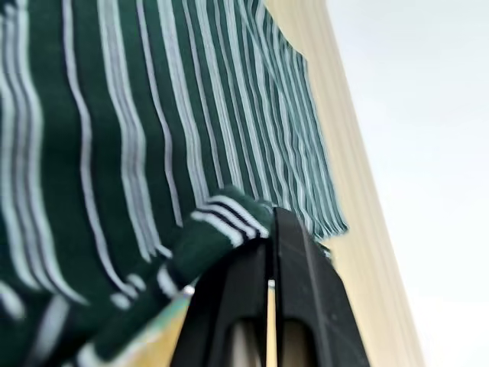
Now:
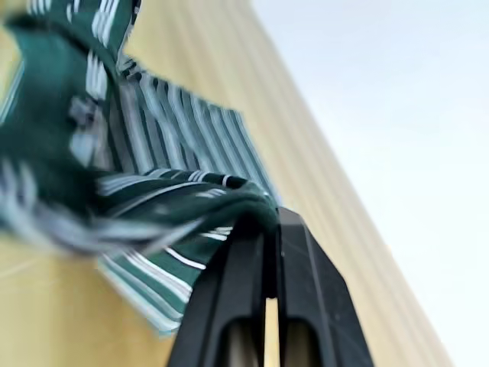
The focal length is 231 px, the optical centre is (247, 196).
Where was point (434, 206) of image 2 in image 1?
[461, 195]
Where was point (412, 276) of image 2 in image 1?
[413, 258]
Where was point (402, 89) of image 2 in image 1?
[470, 59]
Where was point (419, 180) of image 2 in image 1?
[455, 165]
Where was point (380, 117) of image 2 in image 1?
[437, 86]
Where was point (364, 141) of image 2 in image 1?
[411, 110]
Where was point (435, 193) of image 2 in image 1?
[467, 182]
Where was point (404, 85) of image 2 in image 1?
[474, 56]
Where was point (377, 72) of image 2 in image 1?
[449, 32]
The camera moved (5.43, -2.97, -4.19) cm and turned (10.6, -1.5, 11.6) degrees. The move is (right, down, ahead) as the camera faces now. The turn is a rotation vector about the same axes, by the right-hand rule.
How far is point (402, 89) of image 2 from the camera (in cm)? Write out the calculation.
In image 1: (470, 59)
Lens distortion: too large to triangulate
Estimated depth ≈ 56.9 cm
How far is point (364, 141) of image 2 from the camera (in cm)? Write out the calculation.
In image 1: (411, 110)
Lens distortion: small
Without the rotation = (411, 110) rotated by (-10.6, 1.5, -11.6) degrees = (394, 125)
Shift in x = 394 - 364 = 30 px
Pixels from centre = 394 - 247 = 147 px
Depth = (focal length · move right - pixels from centre · move ahead) / shift = (231 · 5.43 - 147 · (-4.19)) / 30 = (1254.33 - (-615.93)) / 30 = 1870.26 / 30 = 62.3 cm
